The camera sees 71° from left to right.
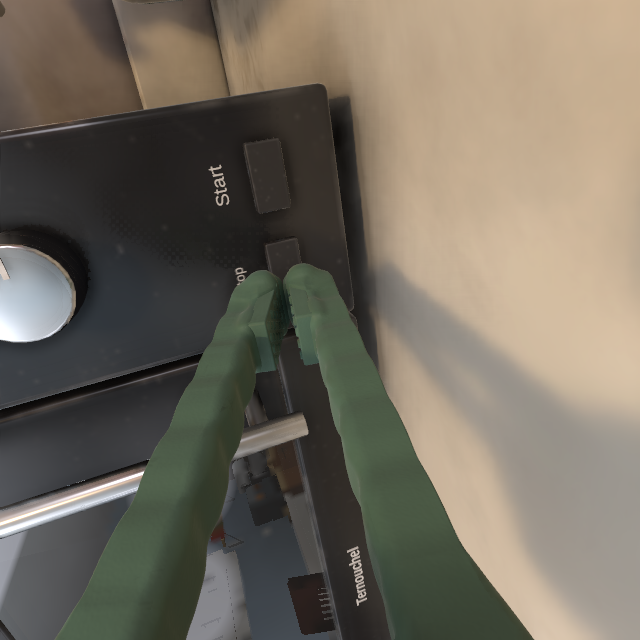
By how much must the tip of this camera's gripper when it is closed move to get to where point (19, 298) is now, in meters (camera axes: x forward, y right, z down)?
(-0.007, -0.099, 0.000)

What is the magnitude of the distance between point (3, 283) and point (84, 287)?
28 millimetres

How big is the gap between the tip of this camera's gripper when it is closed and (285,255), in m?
0.044

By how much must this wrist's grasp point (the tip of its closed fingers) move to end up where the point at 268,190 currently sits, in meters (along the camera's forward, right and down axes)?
(0.024, -0.010, -0.049)

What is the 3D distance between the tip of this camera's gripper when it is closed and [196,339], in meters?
0.067

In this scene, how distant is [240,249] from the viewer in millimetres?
207

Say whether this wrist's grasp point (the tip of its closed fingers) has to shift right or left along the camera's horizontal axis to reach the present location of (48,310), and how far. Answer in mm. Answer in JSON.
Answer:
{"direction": "left", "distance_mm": 91}

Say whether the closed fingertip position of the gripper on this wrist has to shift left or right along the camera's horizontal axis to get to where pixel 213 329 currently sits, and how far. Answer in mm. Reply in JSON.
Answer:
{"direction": "left", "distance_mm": 39}

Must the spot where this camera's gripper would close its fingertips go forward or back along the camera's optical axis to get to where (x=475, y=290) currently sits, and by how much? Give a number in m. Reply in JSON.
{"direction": "back", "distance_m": 0.019}

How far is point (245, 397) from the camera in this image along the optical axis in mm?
122

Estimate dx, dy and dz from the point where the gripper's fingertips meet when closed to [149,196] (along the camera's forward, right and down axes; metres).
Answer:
(0.014, -0.059, -0.044)

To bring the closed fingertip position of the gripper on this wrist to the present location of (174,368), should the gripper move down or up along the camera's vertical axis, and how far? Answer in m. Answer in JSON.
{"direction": "down", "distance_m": 0.032}

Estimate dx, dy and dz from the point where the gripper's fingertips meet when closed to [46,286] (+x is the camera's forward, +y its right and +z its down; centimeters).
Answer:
(-0.6, -9.0, -0.5)

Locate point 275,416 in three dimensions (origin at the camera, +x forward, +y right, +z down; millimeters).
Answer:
(248, -25, 54)

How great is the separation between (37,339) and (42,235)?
41 mm

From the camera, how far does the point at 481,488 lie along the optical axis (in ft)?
0.618

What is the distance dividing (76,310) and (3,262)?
0.097 ft

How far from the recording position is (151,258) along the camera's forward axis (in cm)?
19.6

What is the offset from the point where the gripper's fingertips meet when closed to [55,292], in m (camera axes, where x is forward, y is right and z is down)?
(-0.004, -0.087, -0.003)

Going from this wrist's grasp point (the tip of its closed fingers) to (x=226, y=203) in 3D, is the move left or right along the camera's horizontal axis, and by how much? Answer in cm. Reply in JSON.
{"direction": "left", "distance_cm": 2.8}
